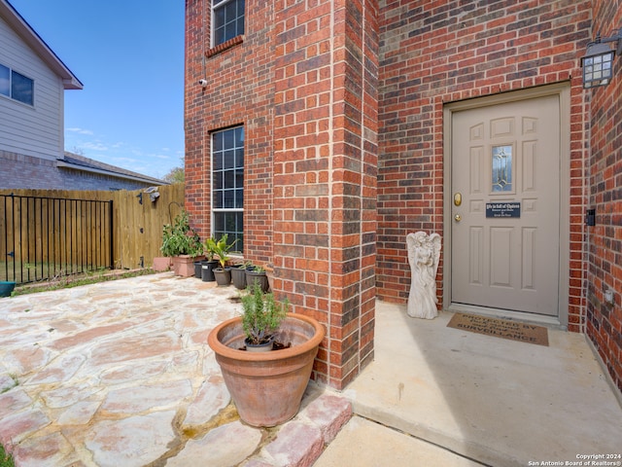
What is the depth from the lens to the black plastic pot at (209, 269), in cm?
493.8
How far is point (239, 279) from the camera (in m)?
4.49
